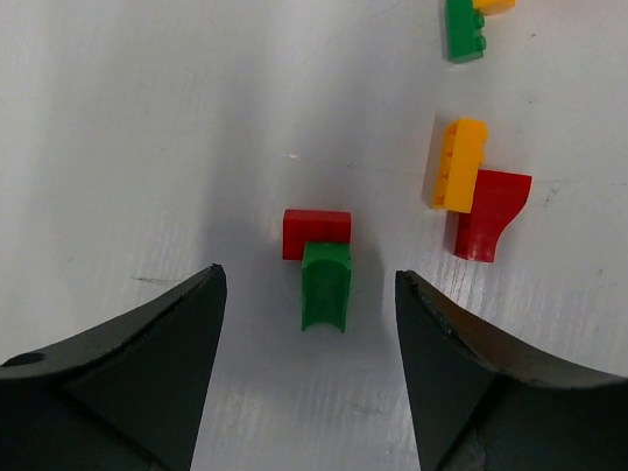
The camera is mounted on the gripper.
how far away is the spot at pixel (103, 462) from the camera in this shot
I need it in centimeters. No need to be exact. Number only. 7
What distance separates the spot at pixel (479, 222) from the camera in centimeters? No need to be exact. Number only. 16
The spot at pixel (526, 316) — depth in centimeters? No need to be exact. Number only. 17
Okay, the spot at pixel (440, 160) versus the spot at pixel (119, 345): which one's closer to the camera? spot at pixel (119, 345)
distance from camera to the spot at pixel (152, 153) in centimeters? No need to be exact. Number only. 17
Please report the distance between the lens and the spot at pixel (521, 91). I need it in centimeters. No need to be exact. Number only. 17
